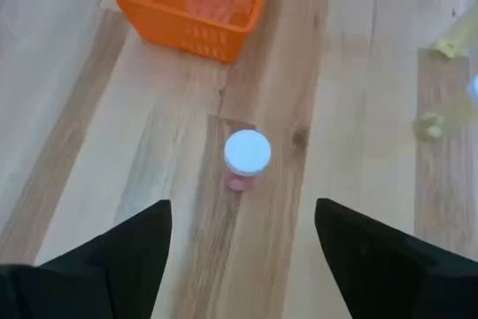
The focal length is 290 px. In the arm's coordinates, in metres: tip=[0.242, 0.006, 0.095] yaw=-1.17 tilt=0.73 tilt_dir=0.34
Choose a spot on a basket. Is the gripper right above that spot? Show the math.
Basket: pixel (192, 21)
Going straight down, the gripper lands at: (227, 242)
Gap right in the image ≈ -0.028 m
Gap up in the image ≈ 0.153 m
Image right, in the arm's axes = (cos(yaw), sin(yaw)) = (cos(-1.17), sin(-1.17)) = (0.390, -0.921)
Image up, in the arm's axes = (-sin(yaw), cos(yaw)) = (0.921, 0.390)
Move = gap right × image right + gap up × image up = -0.028 × (0.390, -0.921) + 0.153 × (0.921, 0.390) = (0.130, 0.085) m
Target = tip + move = (0.242, 0.006) + (0.130, 0.085) = (0.372, 0.091) m
Distance to move = √(0.130² + 0.085²) = 0.155 m
Lined up (within 0.02 m)? 0.155 ≥ 0.02, so no
